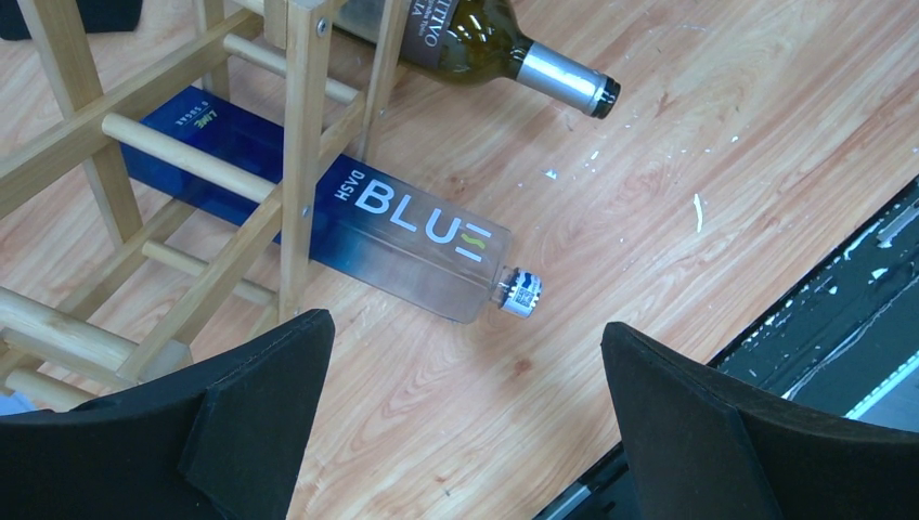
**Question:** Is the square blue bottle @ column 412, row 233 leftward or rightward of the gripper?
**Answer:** left

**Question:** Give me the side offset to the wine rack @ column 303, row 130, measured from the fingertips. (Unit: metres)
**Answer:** left: 0.073 m

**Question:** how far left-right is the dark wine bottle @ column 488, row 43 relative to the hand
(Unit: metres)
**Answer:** right: 0.010 m

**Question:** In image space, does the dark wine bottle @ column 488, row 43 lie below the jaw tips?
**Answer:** no

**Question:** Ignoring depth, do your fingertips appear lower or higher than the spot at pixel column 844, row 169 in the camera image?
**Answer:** lower

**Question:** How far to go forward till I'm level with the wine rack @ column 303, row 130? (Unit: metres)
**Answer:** approx. 0.094 m

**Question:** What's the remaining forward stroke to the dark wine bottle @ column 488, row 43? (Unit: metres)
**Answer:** approx. 0.226 m

